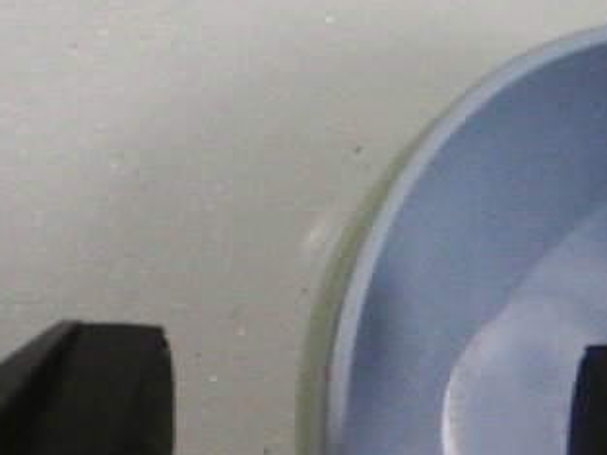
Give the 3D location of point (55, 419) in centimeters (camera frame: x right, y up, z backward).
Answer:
(-2.4, -1.9, -9.7)

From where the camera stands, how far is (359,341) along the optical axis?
0.173m

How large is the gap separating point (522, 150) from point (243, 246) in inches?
2.62

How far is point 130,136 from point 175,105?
1.2cm

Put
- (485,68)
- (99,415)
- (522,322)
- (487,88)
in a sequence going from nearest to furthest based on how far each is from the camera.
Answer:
(99,415)
(487,88)
(522,322)
(485,68)

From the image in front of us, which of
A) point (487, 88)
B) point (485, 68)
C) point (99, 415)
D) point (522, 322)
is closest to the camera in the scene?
point (99, 415)

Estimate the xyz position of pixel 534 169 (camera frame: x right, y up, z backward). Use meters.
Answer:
(0.045, 0.011, -0.182)

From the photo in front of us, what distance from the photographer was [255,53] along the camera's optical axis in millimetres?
214

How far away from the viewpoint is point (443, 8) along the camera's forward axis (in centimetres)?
21.9

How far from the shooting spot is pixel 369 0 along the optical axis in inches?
8.57

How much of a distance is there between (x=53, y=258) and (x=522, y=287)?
9.9 cm

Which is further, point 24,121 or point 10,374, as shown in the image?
point 24,121

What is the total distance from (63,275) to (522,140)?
0.331 feet

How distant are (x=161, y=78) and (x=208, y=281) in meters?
0.046

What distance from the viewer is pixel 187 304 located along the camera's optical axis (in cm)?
20.9

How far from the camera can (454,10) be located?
219mm

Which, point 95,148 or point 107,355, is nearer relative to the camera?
point 107,355

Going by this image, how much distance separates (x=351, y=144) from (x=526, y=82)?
60 millimetres

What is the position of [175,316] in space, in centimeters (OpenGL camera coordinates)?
(-2.7, -1.9, -20.9)

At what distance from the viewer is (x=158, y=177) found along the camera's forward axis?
211 millimetres

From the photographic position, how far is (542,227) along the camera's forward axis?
193mm

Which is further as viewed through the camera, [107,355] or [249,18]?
[249,18]

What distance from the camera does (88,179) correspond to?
0.689ft
